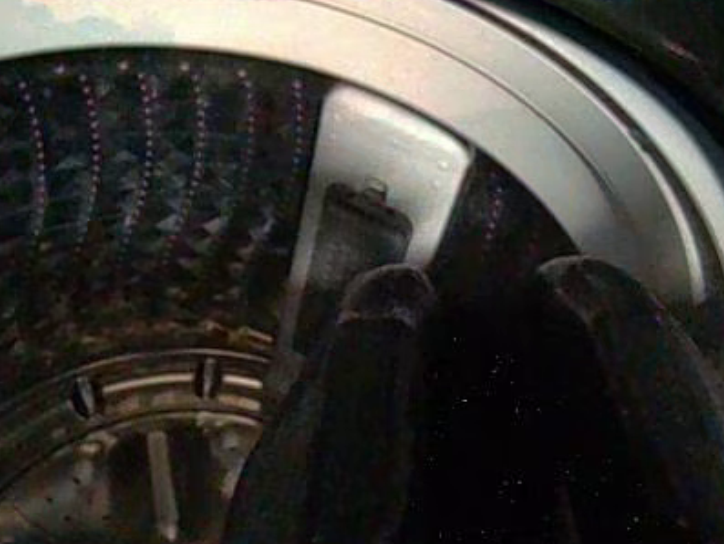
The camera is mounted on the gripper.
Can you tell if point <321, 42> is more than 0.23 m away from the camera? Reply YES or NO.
YES
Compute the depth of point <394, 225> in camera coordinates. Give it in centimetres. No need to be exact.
Approximately 48 cm.
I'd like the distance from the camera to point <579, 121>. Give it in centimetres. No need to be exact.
Its depth is about 36 cm.
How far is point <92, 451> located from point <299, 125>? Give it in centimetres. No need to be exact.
About 38 cm, straight-line.
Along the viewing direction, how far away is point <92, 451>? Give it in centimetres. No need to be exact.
It's 68 cm away.
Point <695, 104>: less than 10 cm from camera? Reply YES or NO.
NO
